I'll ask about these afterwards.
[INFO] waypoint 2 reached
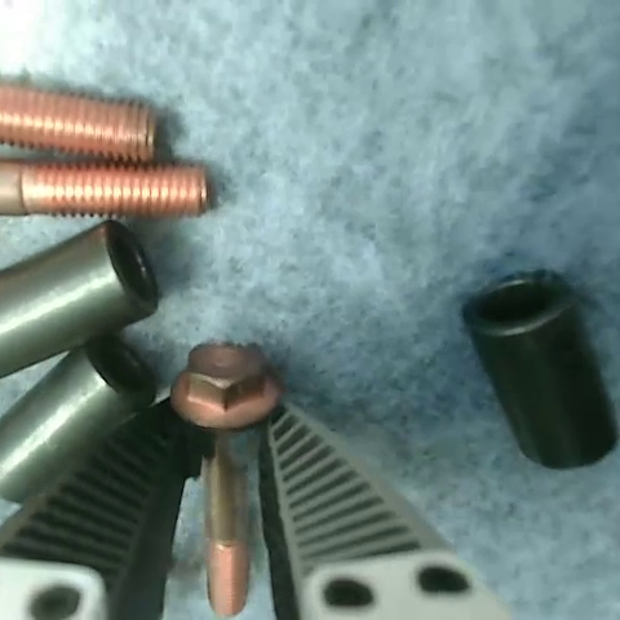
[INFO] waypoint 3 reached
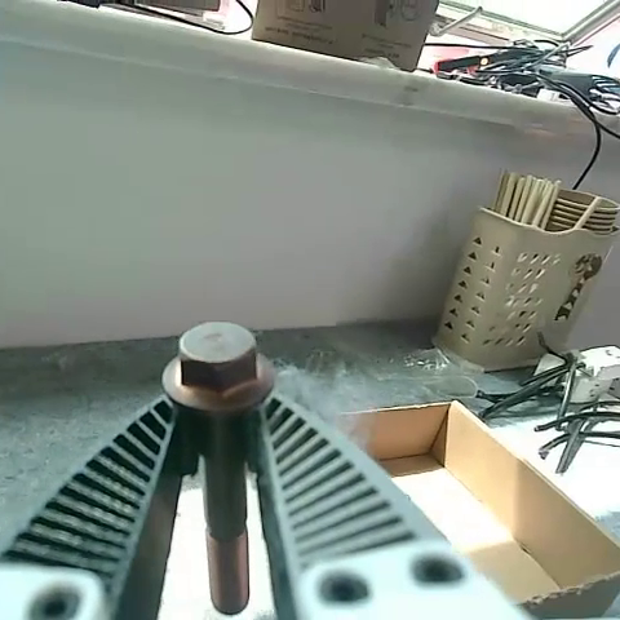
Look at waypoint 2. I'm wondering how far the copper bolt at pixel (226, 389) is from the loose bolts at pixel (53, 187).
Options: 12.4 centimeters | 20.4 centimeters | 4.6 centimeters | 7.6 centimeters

4.6 centimeters

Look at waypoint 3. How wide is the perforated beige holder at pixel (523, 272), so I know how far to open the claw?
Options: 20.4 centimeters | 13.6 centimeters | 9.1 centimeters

13.6 centimeters

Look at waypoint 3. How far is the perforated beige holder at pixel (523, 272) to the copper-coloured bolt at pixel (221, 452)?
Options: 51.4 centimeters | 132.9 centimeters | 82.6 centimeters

51.4 centimeters

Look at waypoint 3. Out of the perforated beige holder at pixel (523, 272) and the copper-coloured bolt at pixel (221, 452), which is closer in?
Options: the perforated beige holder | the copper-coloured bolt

the copper-coloured bolt

